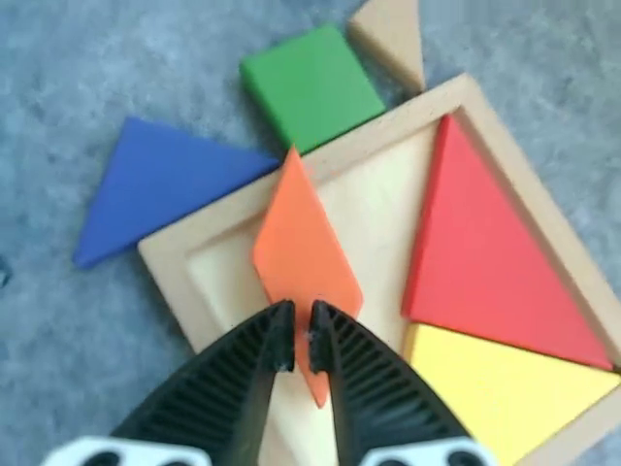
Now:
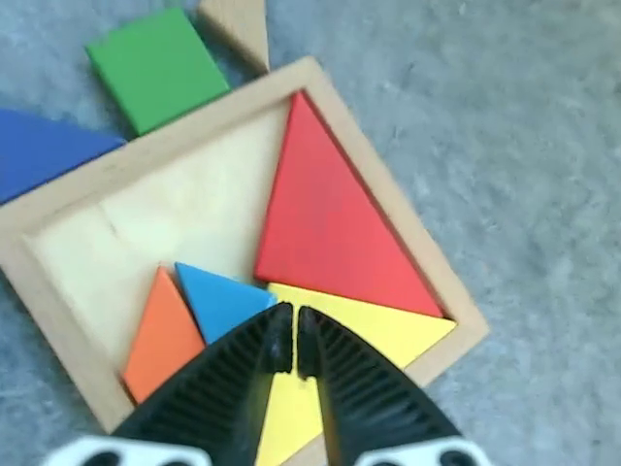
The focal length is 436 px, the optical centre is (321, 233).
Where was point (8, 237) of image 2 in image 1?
[169, 260]
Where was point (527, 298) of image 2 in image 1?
out of view
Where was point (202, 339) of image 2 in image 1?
hidden
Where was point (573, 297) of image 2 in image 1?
out of view
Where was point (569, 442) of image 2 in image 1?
out of view
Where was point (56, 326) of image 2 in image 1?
hidden
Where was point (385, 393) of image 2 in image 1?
on the gripper
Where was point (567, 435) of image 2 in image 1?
out of view
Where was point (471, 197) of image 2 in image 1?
out of view
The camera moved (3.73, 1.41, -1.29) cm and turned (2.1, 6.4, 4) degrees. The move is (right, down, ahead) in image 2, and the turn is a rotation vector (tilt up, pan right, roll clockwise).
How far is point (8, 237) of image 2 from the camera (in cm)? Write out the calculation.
Match in image 1: (169, 260)
Lens distortion: small
With the camera's turn undone = (169, 260) rotated by (-2.1, -6.4, -4) degrees = (114, 291)
Parallax in x = 114 - 8 = 106 px
Pixels from centre = 114 - 321 = -207 px
Depth = (focal length × move right - pixels from centre × move ahead) / parallax = (436 × 3.73 - (-207) × (-1.29)) / 106 = (1626.28 - 267.03) / 106 = 1359.25 / 106 = 12.8 cm
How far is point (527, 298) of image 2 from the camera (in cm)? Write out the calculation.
Match in image 1: out of view, so can't triangulate
Estimated depth ≈ 17.3 cm
